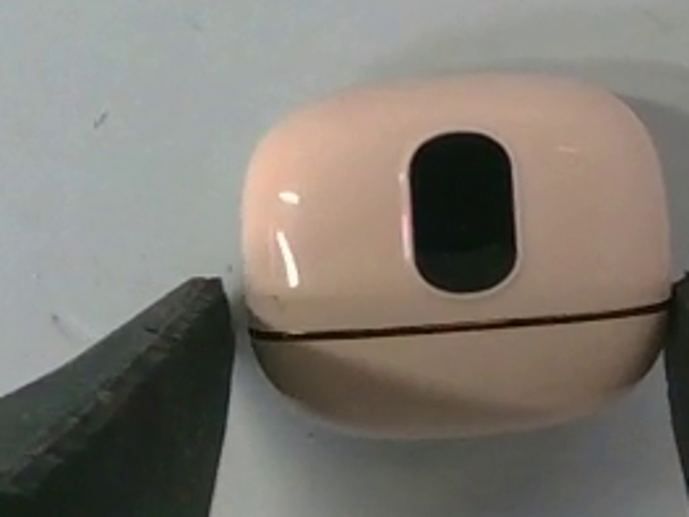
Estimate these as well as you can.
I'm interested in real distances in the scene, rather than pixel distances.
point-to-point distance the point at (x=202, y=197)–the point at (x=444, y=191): 3.8 centimeters
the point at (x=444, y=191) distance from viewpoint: 13.4 centimeters
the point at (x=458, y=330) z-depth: 13.4 centimeters
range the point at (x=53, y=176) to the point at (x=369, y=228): 4.9 centimeters
